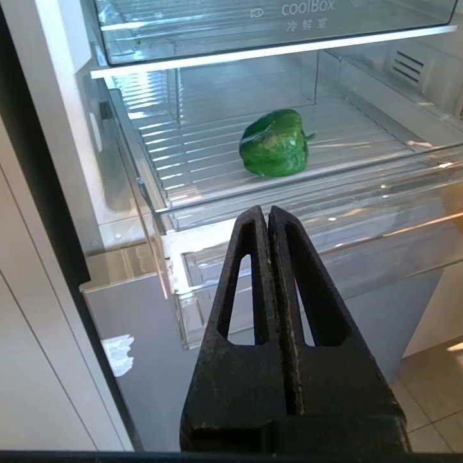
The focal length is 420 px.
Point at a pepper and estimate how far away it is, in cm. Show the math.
Position in the image: (274, 139)
Edge pixels: (244, 133), (308, 151)
Apparent span = √((308 − 244)² + (151 − 133)²) = 66 px
Real span ≈ 8.4 cm
Distance from the camera = focal length × real span ÷ apparent span = 420 × 8.4 ÷ 66 = 53.5 cm
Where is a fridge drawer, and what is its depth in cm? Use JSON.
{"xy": [374, 143], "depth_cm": 63.6}
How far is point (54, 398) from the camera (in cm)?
74.3
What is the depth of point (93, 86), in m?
0.434
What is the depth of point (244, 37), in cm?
47.2
